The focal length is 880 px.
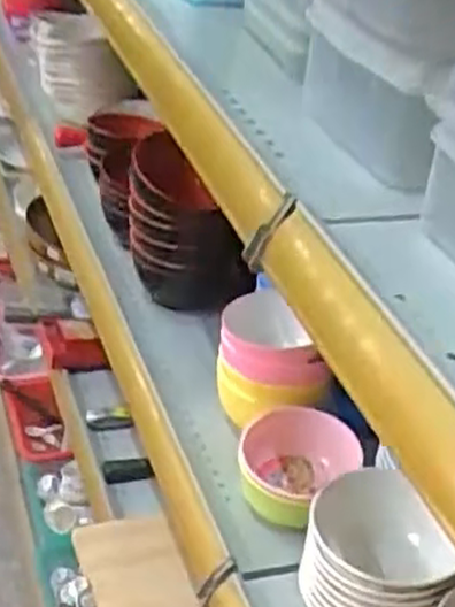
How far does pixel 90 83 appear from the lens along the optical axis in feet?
4.248

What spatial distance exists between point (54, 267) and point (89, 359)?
0.241 metres

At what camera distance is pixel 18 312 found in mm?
1510

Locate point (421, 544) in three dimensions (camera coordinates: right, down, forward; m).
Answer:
(0.142, 0.176, 0.636)

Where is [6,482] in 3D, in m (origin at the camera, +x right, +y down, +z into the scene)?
(-0.509, 0.407, 1.956)

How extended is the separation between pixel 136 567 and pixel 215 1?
0.657m

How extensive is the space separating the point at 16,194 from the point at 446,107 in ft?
4.612

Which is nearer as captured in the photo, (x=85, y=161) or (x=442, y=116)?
(x=442, y=116)

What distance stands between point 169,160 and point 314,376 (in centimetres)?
25.4

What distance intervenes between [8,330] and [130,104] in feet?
3.231

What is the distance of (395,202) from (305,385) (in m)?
0.264

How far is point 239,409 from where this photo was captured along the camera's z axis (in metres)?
0.795

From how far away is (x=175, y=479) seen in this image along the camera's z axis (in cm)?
78.5

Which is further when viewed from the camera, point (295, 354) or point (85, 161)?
point (85, 161)

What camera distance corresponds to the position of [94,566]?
3.518 ft

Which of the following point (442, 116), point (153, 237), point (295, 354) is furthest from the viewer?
point (153, 237)

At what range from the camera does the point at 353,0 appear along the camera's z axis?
2.068 feet

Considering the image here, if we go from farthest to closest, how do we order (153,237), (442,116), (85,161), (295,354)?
(85,161), (153,237), (295,354), (442,116)

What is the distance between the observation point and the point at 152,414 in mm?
821

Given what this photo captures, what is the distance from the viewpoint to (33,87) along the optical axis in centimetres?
132.8

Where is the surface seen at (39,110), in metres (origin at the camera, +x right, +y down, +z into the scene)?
(-0.276, -0.276, 1.333)

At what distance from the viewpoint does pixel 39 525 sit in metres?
1.714
